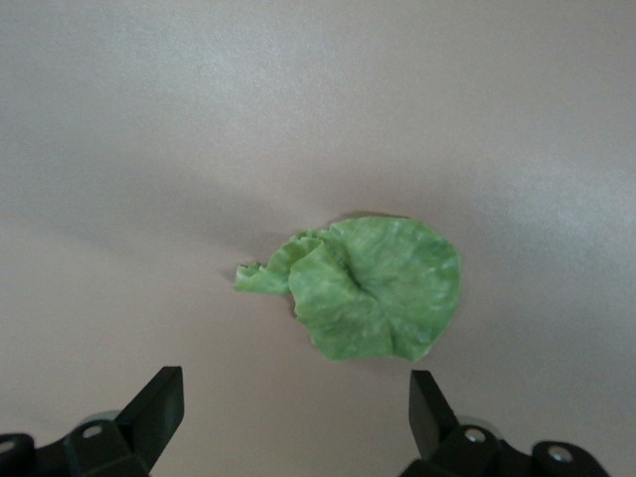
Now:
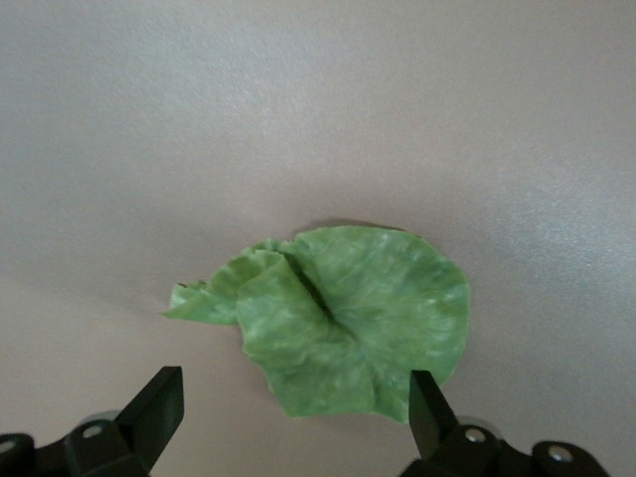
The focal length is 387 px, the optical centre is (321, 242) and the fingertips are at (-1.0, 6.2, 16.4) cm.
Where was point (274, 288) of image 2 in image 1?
[317, 265]
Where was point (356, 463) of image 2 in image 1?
[379, 395]
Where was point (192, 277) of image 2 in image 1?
[251, 259]
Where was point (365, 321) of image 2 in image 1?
[384, 286]
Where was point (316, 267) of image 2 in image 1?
[346, 248]
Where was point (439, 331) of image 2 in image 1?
[438, 291]
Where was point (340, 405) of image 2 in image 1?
[366, 350]
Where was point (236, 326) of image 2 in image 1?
[288, 294]
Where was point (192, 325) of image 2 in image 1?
[254, 295]
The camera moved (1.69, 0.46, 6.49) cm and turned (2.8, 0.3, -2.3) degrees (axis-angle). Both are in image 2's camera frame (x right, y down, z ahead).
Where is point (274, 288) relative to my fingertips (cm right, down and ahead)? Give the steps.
In image 1: (317, 265)
Lens distortion: small
Corrected for the turn = (317, 265) rotated by (-2.8, -0.3, 2.3) degrees = (314, 284)
Parallax in x = 314 - 274 = 40 px
Pixels from centre = 314 - 321 = -7 px
Depth = (focal length * move right - pixels from centre * move ahead) / parallax = (387 * 1.69 - (-7) * 6.49) / 40 = (654.03 - (-45.43)) / 40 = 699.46 / 40 = 17.5 cm
Right of the camera = (x - centre x) * depth / focal length = (274 - 321) * 17.5 / 387 = -2.1 cm
Down from the camera = (y - centre y) * depth / focal length = (288 - 242) * 17.5 / 387 = 2.1 cm
Offset = (right, down, depth) - fingertips = (-2.1, 2.1, 17.5) - (-1.0, 6.2, 16.4) = (-1.1, -4.1, 1.1) cm
Between the fingers? no
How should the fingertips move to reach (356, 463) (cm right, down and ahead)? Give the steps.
In image 1: (379, 395)
Lens distortion: small
Corrected for the turn = (379, 395) rotated by (-2.8, -0.3, 2.3) degrees = (371, 419)
Parallax in y = 419 - 463 = -44 px
Pixels from centre = 419 - 242 = 177 px
Depth = (focal length * move down - pixels from centre * move ahead) / parallax = (387 * 0.46 - 177 * 6.49) / (-44) = (178.02 - 1148.73) / (-44) = -970.71 / (-44) = 22.1 cm
Right of the camera ≈ 2.0 cm
Down from the camera ≈ 12.8 cm
Offset = (right, down, depth) - fingertips = (2.0, 12.8, 22.1) - (-1.0, 6.2, 16.4) = (3.0, 6.6, 5.7) cm
Between the fingers? no
